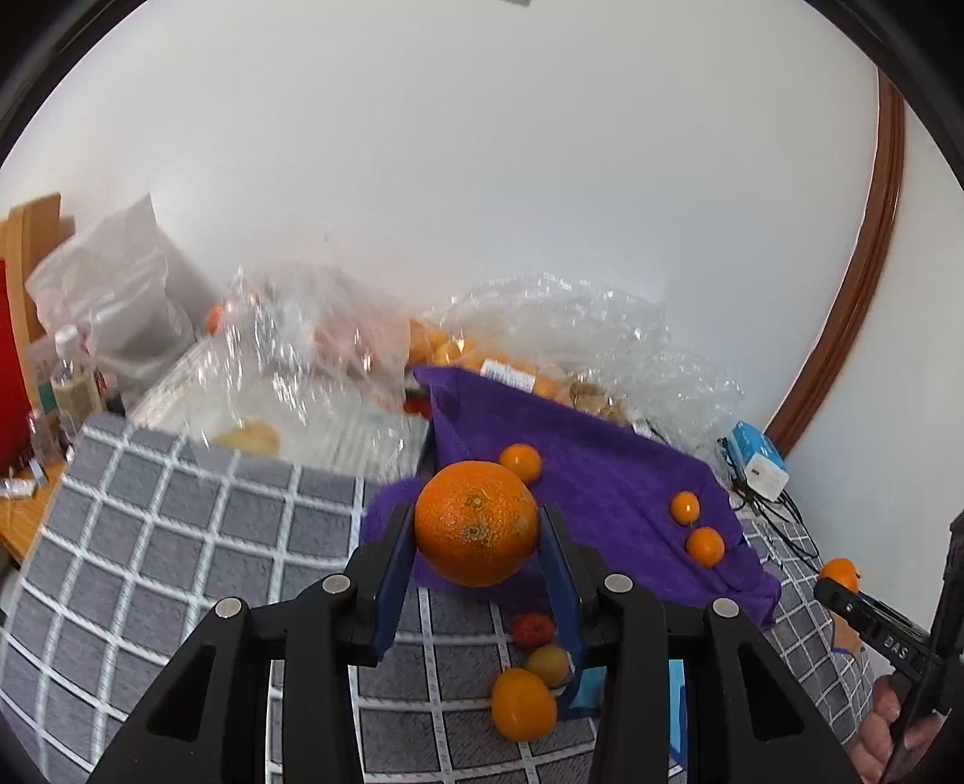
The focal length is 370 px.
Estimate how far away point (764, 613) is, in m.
0.217
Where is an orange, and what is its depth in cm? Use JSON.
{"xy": [476, 526], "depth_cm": 10.2}
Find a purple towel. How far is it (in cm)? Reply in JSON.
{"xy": [614, 483], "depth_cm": 34.0}
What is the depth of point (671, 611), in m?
0.067
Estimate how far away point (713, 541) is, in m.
0.273
